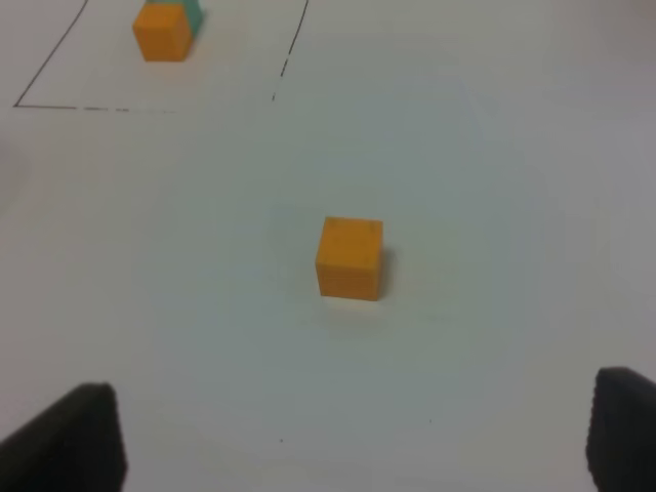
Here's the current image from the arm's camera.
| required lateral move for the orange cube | Right. |
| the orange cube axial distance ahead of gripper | 26.0 centimetres. |
